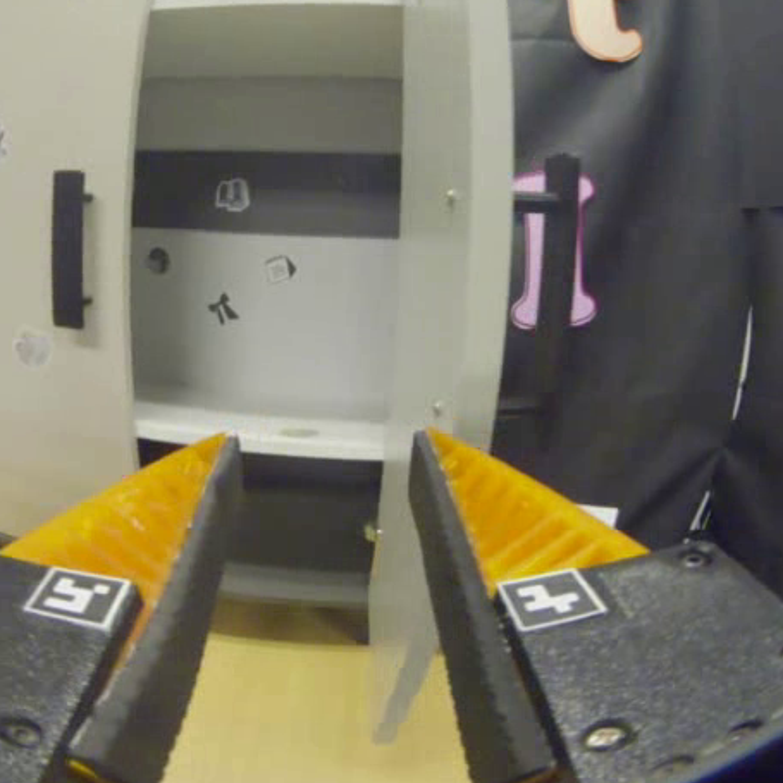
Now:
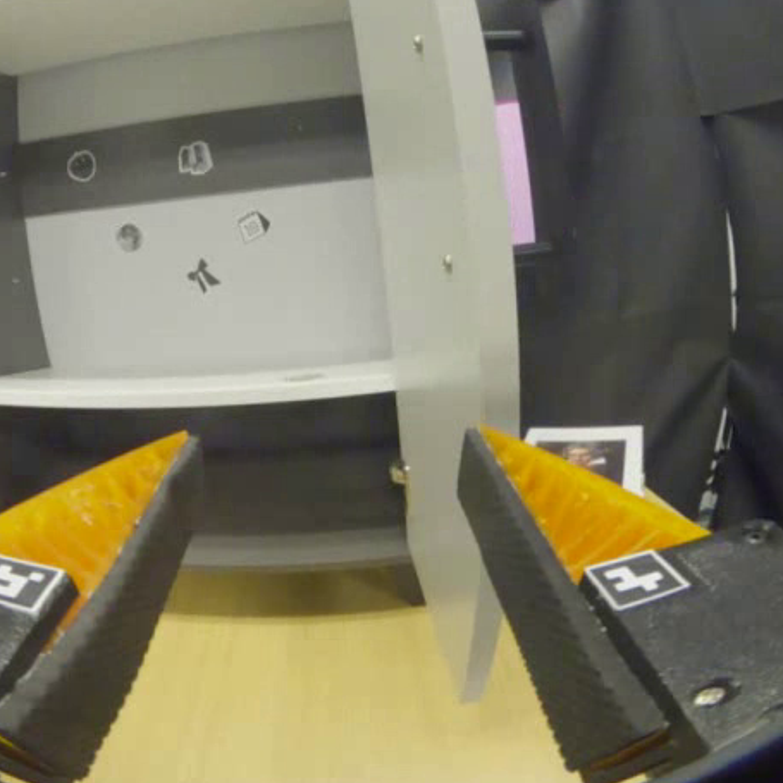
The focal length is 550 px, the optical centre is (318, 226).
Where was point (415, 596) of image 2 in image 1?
[363, 636]
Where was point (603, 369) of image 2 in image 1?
[597, 442]
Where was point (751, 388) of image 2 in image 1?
[736, 477]
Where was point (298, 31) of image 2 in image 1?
[352, 83]
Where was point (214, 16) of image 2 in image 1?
[271, 58]
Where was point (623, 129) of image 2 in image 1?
[663, 210]
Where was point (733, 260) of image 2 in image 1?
[747, 354]
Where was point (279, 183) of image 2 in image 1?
[311, 231]
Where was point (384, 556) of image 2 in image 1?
[340, 603]
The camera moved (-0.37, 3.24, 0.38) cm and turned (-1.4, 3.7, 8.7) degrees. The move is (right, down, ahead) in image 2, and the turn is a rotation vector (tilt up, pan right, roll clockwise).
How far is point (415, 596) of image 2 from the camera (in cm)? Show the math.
Same point in image 1: (363, 636)
Lens distortion: too large to triangulate
Estimated depth ≈ 29.1 cm
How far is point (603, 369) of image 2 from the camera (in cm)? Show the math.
Same point in image 1: (597, 442)
Lens distortion: too large to triangulate
Estimated depth ≈ 52.0 cm
